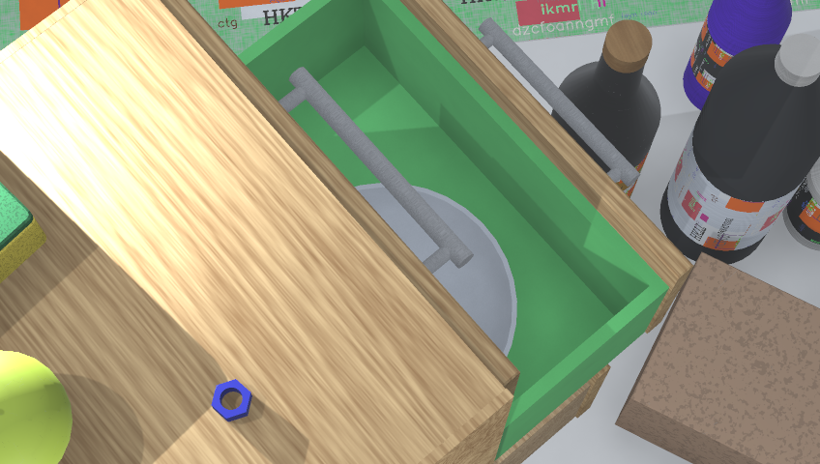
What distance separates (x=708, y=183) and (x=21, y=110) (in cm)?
55.9

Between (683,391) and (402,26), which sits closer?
(402,26)

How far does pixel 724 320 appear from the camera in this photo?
1199mm

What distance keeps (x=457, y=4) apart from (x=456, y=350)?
1387 millimetres

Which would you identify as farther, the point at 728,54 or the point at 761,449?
the point at 728,54

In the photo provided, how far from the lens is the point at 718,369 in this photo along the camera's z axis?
1187 millimetres

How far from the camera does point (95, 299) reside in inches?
29.74

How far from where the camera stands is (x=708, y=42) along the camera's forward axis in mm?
1261

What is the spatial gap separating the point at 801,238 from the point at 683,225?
0.11 metres

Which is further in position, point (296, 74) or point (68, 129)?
point (296, 74)

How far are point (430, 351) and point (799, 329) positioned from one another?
1.729ft

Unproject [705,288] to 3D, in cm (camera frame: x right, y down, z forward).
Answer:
(21.9, 4.2, 120.6)

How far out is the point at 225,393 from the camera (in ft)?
2.43

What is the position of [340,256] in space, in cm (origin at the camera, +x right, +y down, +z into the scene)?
(-3.2, 1.2, 76.3)

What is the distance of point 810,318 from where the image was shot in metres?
1.20

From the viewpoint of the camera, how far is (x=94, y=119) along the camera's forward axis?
0.78 m

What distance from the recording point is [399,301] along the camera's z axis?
2.480 ft
